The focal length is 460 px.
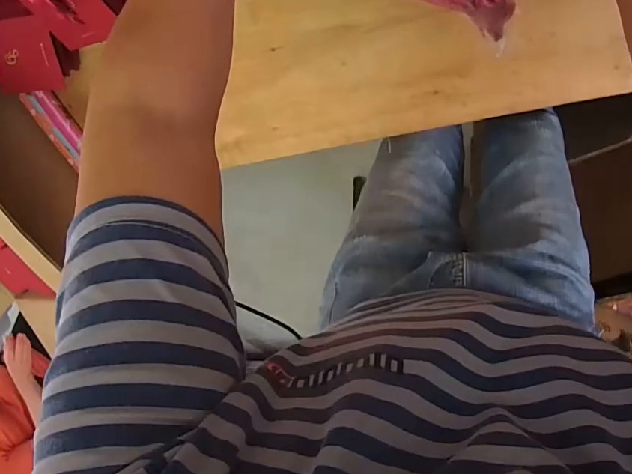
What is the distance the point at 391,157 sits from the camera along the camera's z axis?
2.153 feet

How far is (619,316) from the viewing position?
2.539 feet

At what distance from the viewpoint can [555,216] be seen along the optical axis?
53.9cm

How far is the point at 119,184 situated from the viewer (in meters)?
0.23

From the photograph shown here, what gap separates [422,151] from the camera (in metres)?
0.66

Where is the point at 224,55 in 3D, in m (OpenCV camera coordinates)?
(-0.067, -0.125, 0.303)

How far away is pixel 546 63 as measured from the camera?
492mm

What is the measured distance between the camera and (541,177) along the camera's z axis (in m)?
0.57

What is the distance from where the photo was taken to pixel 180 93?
26.5 cm

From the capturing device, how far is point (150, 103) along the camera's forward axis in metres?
0.25

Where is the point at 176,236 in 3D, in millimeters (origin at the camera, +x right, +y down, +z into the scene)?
(-66, 1, 211)
